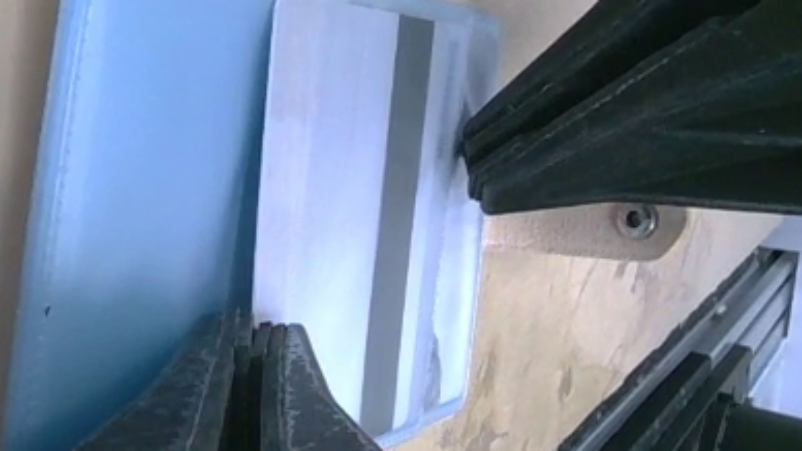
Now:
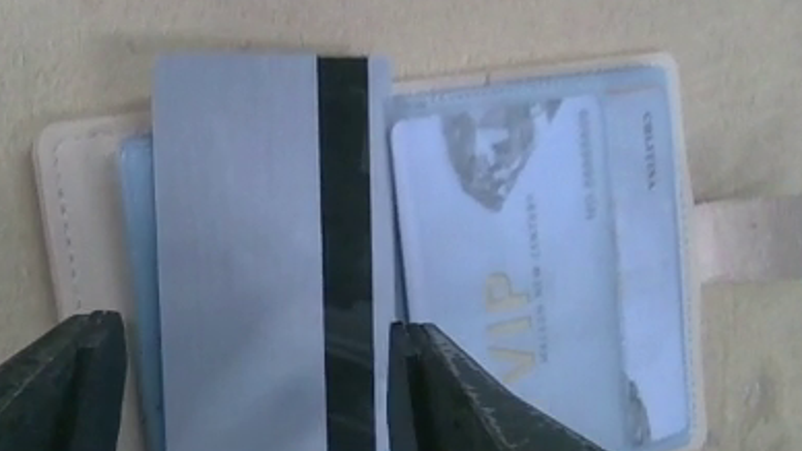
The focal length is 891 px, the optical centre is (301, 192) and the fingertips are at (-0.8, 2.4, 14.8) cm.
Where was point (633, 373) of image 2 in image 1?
[438, 330]
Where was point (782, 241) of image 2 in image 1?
[555, 217]
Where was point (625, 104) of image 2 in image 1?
[480, 47]
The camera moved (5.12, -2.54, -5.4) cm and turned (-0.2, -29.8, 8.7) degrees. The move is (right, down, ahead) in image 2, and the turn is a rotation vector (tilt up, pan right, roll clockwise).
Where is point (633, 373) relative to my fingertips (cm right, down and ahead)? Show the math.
Same point in image 1: (438, 330)
Lens distortion: small
Without the rotation = (438, 330) rotated by (0.2, 29.8, -8.7) degrees = (1036, 293)
Parallax in x = 1036 − 633 = 403 px
Pixels from centre = 1036 − 301 = 735 px
Depth = (focal length × move right − pixels from centre × move ahead) / parallax = (891 × 5.12 − 735 × (-5.4)) / 403 = (4561.92 − (-3969)) / 403 = 8530.92 / 403 = 21.2 cm
Right of the camera = (x − centre x) × depth / focal length = (633 − 301) × 21.2 / 891 = 7.9 cm
Down from the camera = (y − centre y) × depth / focal length = (373 − 192) × 21.2 / 891 = 4.3 cm
Offset = (right, down, depth) − fingertips = (7.9, 4.3, 21.2) − (-0.8, 2.4, 14.8) = (8.7, 1.9, 6.4) cm
Is that point where the fingertips would close? no
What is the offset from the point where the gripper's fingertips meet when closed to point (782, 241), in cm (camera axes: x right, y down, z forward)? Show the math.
Same point in image 1: (555, 217)
Lens distortion: small
Without the rotation = (555, 217) rotated by (0.2, 29.8, -8.7) degrees = (1213, 124)
Parallax in x = 1213 − 782 = 431 px
Pixels from centre = 1213 − 301 = 912 px
Depth = (focal length × move right − pixels from centre × move ahead) / parallax = (891 × 5.12 − 912 × (-5.4)) / 431 = (4561.92 − (-4924.8)) / 431 = 9486.72 / 431 = 22.0 cm
Right of the camera = (x − centre x) × depth / focal length = (782 − 301) × 22.0 / 891 = 11.9 cm
Down from the camera = (y − centre y) × depth / focal length = (241 − 192) × 22.0 / 891 = 1.2 cm
Offset = (right, down, depth) − fingertips = (11.9, 1.2, 22.0) − (-0.8, 2.4, 14.8) = (12.7, -1.2, 7.2) cm
Is that point where the fingertips would close? no
